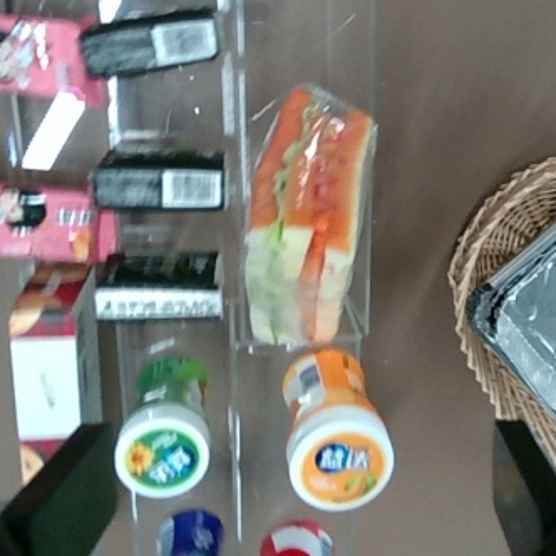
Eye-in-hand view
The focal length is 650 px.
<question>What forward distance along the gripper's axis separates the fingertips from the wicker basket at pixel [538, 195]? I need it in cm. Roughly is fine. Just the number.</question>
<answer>37</answer>
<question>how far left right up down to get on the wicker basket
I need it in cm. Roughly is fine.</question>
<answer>16 to the right and 1 up</answer>
